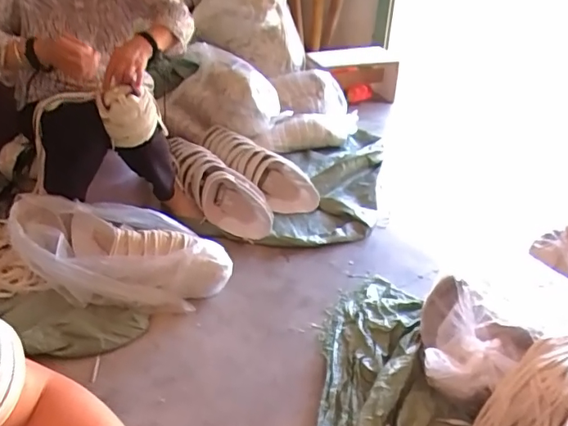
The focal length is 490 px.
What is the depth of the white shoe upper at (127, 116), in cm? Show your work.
Edges: (99, 116), (158, 116)
Real span: about 13.6 cm
Span in the image = 158 - 99 = 59 px
Depth = focal length * real span / span in the image = 490 * 13.6 / 59 = 112.9 cm
